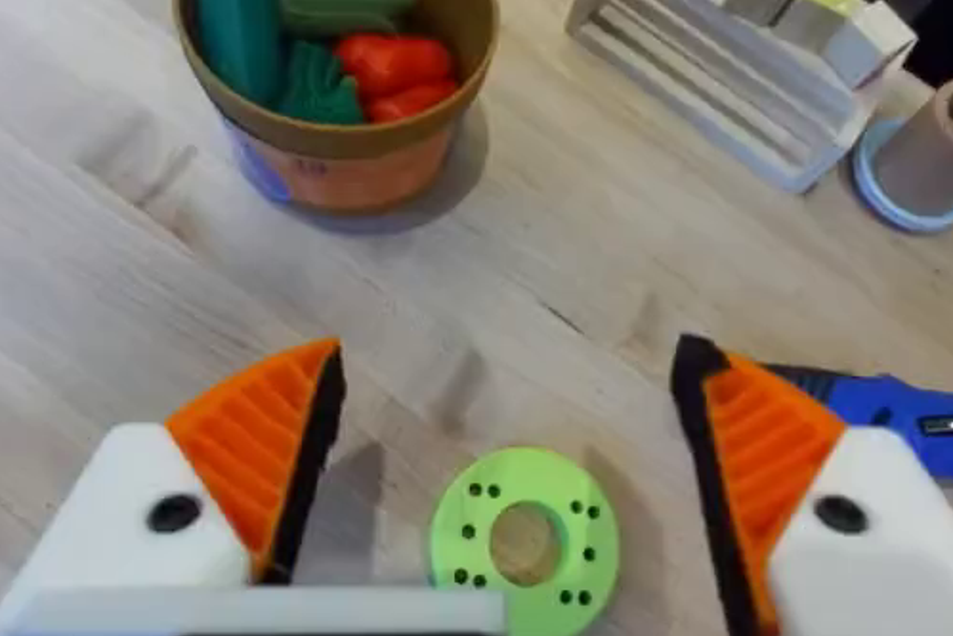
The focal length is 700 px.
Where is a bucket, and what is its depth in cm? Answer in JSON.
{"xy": [342, 109], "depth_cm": 32.4}
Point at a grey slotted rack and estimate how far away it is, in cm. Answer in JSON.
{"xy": [736, 71], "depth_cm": 42.0}
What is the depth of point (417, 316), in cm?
36.6
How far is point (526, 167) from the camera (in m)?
0.409
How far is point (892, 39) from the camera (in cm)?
38.3
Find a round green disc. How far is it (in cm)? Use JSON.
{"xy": [524, 539], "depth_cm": 33.4}
